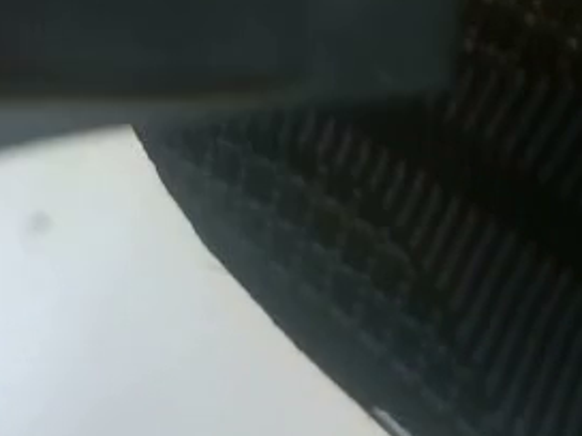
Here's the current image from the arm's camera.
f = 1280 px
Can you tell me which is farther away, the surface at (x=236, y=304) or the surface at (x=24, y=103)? the surface at (x=236, y=304)
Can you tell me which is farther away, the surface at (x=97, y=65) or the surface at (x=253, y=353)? the surface at (x=253, y=353)
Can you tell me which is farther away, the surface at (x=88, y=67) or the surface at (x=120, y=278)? the surface at (x=120, y=278)
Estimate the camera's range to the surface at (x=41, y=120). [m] 0.138 metres
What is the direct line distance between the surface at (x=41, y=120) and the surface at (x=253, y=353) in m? 0.289 metres
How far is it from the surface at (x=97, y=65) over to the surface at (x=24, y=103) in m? 0.009 metres
